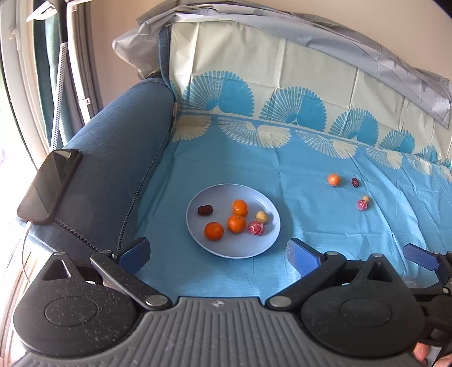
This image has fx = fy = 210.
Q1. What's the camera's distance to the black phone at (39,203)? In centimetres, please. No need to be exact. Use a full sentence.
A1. The camera is separated from the black phone at (39,203) by 23 cm.

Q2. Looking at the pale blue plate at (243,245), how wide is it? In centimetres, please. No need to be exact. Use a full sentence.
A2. For the pale blue plate at (243,245), the width is 20 cm.

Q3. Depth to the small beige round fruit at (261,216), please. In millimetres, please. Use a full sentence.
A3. The depth of the small beige round fruit at (261,216) is 445 mm.

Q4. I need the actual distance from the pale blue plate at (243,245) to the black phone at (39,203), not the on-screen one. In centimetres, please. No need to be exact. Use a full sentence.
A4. The segment joining the pale blue plate at (243,245) and the black phone at (39,203) has a length of 38 cm.

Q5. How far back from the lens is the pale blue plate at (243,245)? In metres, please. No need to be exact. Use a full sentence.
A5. The pale blue plate at (243,245) appears at a camera distance of 0.41 m.

